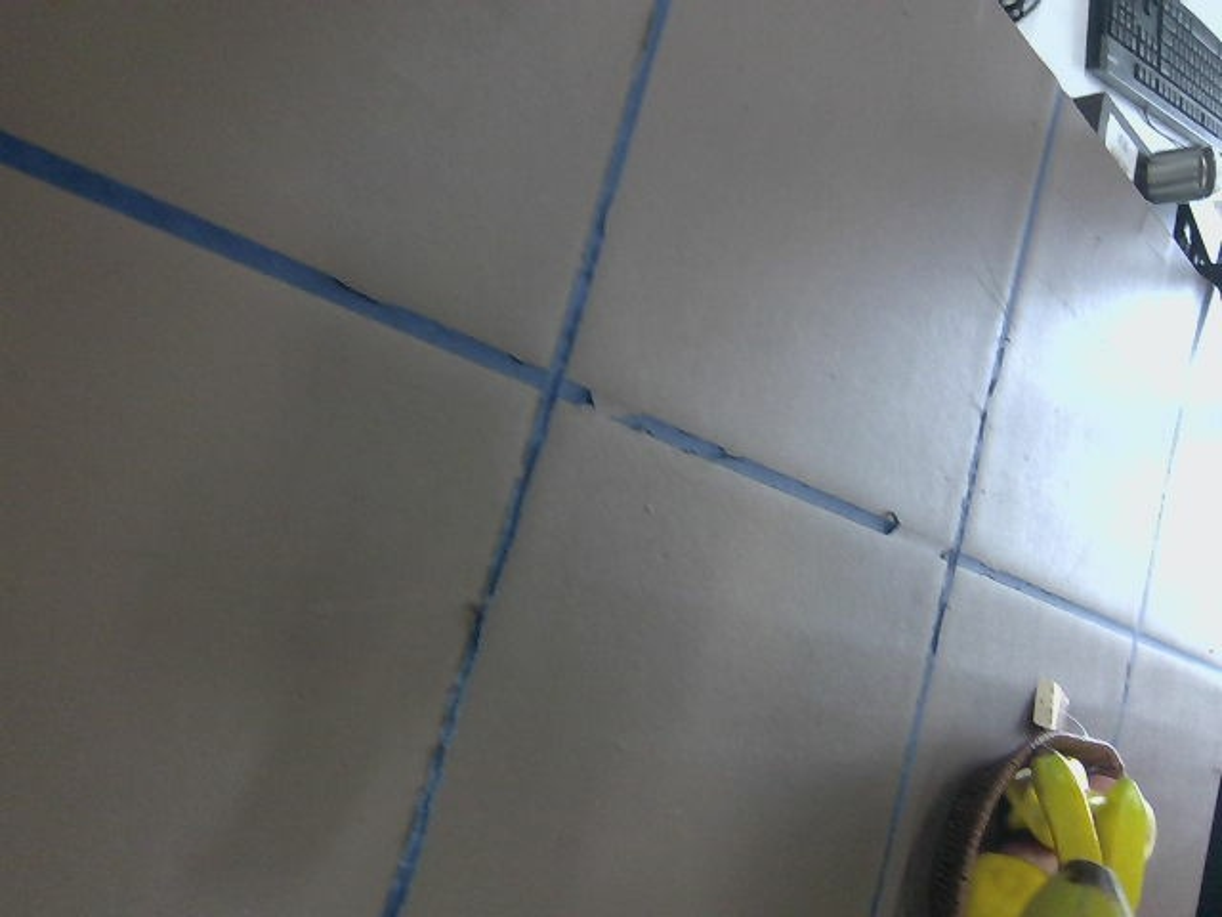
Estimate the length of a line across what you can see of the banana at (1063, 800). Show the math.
Actual size ≈ 7.7 cm
Edge pixels: (1053, 752), (1076, 858)
Apparent size = sqrt((1076 - 1053)^2 + (858 - 752)^2) = 108 px
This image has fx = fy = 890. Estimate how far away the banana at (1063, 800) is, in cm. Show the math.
Distance from the camera = focal length * actual size / apparent size = 890 * 7.7 / 108 = 63.5 cm
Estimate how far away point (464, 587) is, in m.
0.39
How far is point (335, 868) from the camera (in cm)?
35.7
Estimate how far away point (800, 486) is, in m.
0.53
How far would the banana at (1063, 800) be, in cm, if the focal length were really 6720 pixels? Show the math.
Distance from the camera = focal length * actual size / apparent size = 6720 * 7.7 / 108 = 479.1 cm
